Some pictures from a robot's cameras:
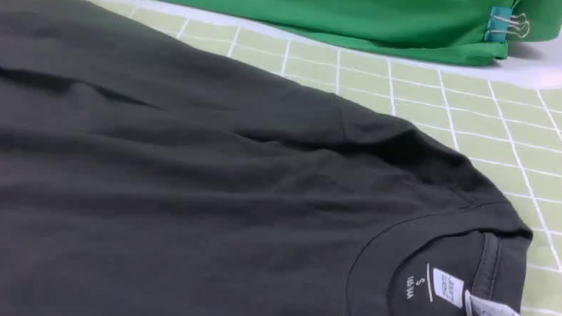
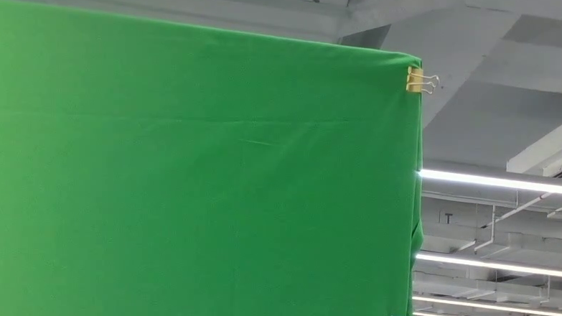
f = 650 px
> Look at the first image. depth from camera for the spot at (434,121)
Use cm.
~52.7 centimetres.
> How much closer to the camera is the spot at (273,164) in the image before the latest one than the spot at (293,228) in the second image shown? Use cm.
20.8 centimetres.
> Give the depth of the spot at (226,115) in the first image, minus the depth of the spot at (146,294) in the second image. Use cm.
-12.0 centimetres.
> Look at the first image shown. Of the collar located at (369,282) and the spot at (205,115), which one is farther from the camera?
The spot at (205,115).
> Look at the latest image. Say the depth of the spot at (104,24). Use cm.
~66.4 centimetres.
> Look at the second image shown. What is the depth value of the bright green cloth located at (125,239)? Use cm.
~61.3 centimetres.
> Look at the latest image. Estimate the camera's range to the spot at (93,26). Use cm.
~66.1 centimetres.
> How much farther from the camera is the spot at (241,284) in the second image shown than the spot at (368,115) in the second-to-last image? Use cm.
13.6 centimetres.
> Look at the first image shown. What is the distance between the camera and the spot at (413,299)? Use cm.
~34.6 centimetres.
